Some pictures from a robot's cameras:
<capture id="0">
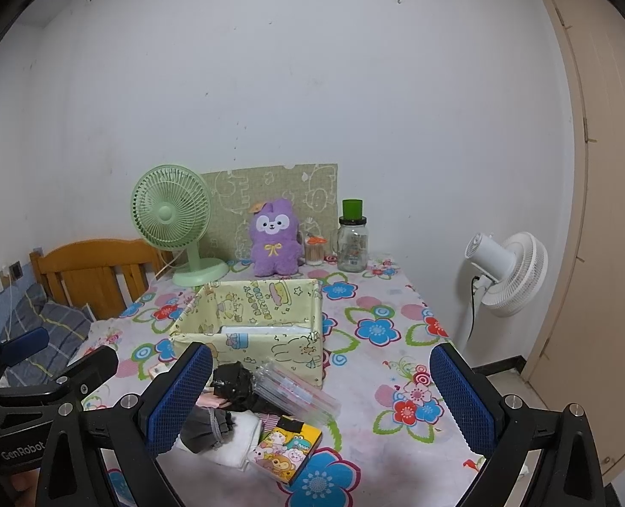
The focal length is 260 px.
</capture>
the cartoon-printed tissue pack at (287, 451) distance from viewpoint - 208 mm
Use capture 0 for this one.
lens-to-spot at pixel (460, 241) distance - 809 mm
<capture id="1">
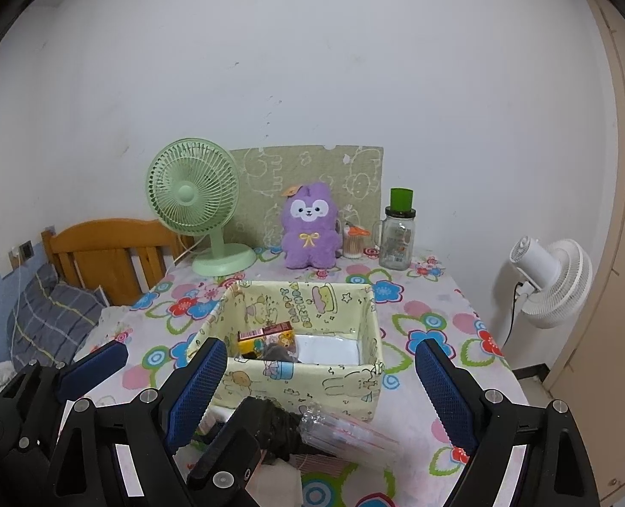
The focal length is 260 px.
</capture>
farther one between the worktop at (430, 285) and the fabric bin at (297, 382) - the worktop
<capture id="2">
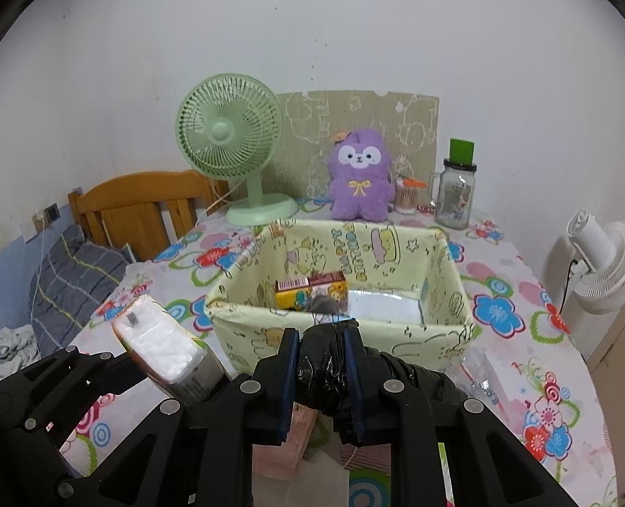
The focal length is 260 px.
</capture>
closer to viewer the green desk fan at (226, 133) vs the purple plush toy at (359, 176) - the green desk fan
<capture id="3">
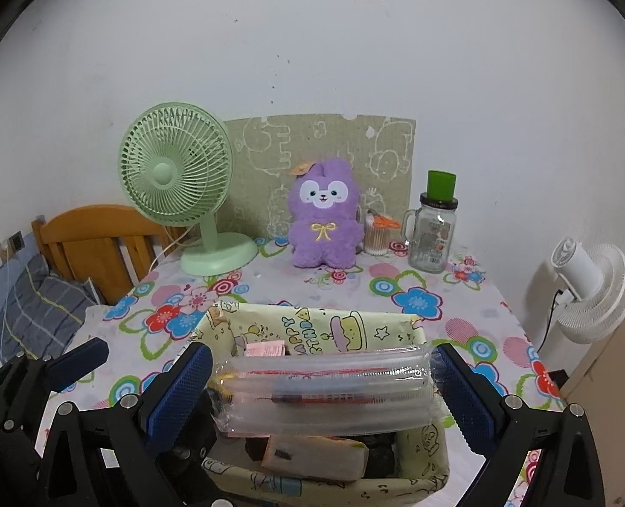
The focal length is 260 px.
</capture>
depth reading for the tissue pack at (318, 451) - 108 mm
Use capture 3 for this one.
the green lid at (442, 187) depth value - 402 mm
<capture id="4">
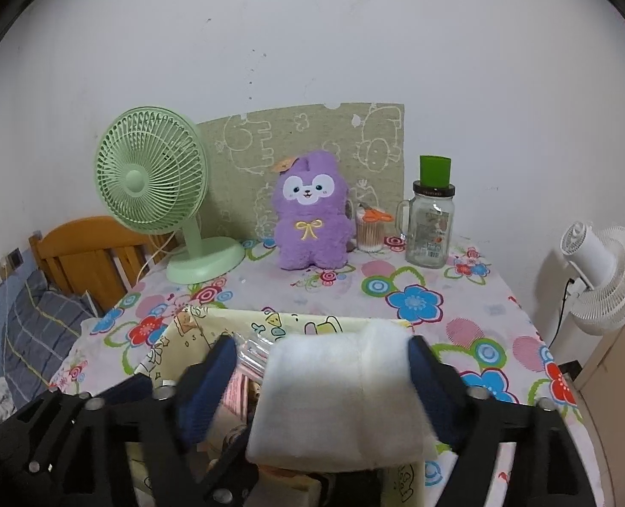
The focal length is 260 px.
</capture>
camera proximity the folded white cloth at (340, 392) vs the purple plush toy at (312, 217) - the folded white cloth
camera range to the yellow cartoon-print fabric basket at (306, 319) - 193 mm
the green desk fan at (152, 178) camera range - 321 mm
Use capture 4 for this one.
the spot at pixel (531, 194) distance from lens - 454 mm
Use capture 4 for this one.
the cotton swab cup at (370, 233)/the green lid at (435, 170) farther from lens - the cotton swab cup
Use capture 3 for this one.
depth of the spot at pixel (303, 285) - 443 mm
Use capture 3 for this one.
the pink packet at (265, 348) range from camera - 222 mm
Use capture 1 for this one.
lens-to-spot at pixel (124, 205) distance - 729 mm
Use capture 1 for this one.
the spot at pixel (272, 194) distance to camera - 703 mm
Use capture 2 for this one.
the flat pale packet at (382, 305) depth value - 297 mm
